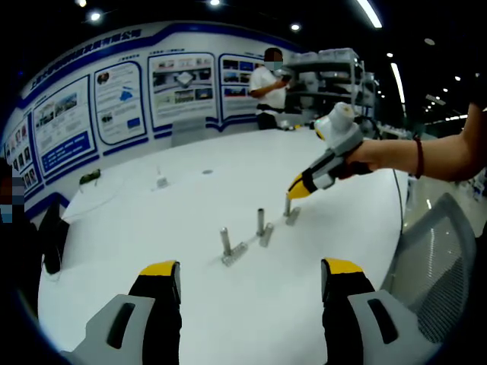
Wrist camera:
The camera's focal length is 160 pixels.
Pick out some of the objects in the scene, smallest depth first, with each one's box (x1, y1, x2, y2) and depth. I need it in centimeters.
1. silver metal cylinder: [220, 227, 231, 256], 23.4 cm
2. silver metal cylinder: [256, 208, 264, 236], 27.9 cm
3. silver metal cylinder: [284, 194, 291, 217], 34.3 cm
4. gray mesh chair: [171, 117, 206, 147], 168.6 cm
5. blue white poster: [148, 52, 217, 129], 173.0 cm
6. blue white poster: [220, 55, 263, 121], 204.1 cm

